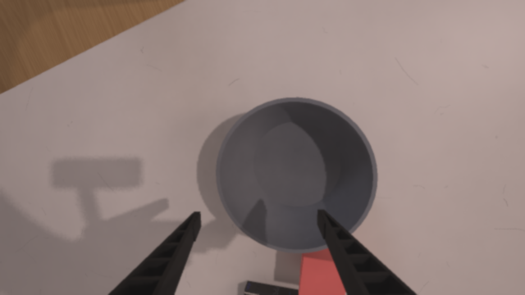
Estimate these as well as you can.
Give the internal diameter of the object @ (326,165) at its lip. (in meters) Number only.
0.117

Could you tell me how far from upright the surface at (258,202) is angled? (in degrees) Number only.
30

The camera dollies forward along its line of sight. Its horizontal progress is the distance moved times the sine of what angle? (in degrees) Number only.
14

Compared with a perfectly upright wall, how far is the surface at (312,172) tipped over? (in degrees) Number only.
90

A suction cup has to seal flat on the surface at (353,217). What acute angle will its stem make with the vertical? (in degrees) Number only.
79

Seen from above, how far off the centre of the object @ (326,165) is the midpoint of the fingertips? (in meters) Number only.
0.025

